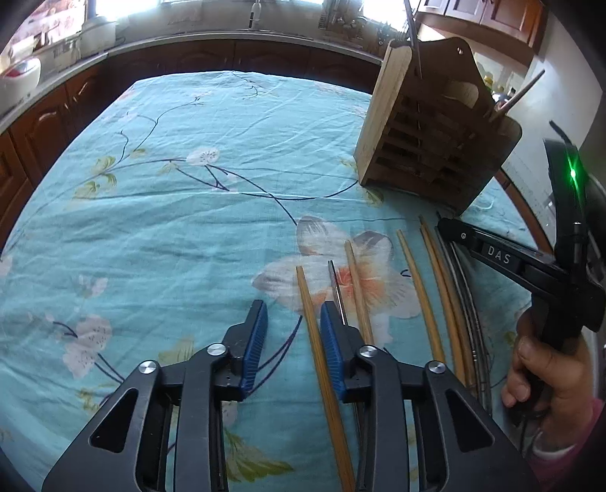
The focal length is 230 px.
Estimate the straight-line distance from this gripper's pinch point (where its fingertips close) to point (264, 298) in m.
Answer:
0.017

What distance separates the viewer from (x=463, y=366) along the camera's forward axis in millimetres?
122

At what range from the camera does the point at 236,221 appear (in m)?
0.159

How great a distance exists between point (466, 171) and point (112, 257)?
1.027ft

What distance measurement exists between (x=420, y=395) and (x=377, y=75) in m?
1.326

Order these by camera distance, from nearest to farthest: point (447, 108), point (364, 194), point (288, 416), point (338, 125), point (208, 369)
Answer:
point (208, 369) → point (288, 416) → point (447, 108) → point (364, 194) → point (338, 125)

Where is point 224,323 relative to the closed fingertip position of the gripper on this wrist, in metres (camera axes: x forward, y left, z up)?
(-0.012, 0.036, -0.006)

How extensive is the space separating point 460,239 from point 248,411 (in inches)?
7.95

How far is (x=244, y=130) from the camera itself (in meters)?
0.232

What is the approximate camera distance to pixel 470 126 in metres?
0.139

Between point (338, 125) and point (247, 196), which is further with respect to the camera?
point (338, 125)

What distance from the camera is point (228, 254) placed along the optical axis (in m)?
0.143

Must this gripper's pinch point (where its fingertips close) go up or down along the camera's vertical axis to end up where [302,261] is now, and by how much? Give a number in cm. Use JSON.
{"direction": "up", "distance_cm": 2.7}

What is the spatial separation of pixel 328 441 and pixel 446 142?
0.785 ft

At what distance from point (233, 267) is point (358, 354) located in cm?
9.1

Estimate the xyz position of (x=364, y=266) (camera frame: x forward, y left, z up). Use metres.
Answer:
(0.157, -0.051, -0.012)

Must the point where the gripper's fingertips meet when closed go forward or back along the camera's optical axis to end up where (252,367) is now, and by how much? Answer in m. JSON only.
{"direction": "back", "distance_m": 0.055}

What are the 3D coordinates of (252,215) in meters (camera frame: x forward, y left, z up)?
(0.164, 0.028, 0.023)

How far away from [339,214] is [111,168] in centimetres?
21.9

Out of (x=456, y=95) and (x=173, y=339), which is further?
(x=456, y=95)

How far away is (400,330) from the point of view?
0.441 feet

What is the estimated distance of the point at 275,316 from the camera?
0.127 m

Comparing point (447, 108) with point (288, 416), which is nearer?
point (288, 416)

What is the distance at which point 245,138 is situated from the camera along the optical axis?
0.222 meters

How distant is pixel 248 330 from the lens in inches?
3.61

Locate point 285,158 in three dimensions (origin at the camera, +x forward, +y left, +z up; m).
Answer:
(0.212, 0.006, 0.086)

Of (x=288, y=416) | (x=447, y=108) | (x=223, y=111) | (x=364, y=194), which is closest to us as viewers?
(x=288, y=416)
